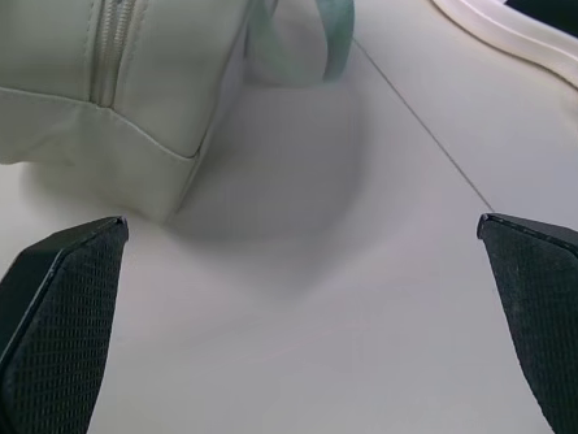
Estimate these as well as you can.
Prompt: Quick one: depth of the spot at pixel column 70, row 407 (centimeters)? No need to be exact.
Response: Its depth is about 7cm.

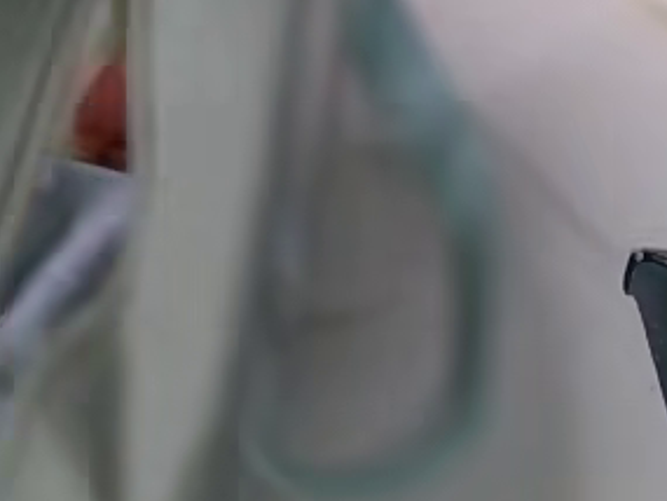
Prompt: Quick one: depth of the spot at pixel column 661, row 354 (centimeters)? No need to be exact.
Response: Its depth is about 10cm.

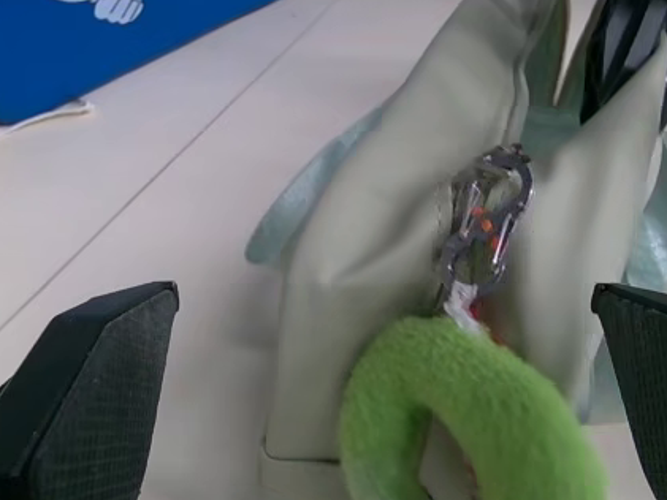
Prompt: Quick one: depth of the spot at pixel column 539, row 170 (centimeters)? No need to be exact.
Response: Its depth is about 16cm.

